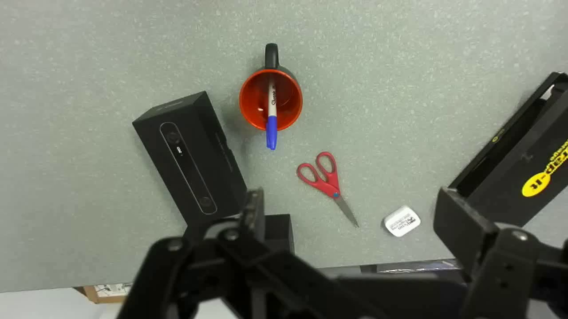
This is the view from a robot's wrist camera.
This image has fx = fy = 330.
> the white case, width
about 6.4 cm
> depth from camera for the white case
about 61.8 cm
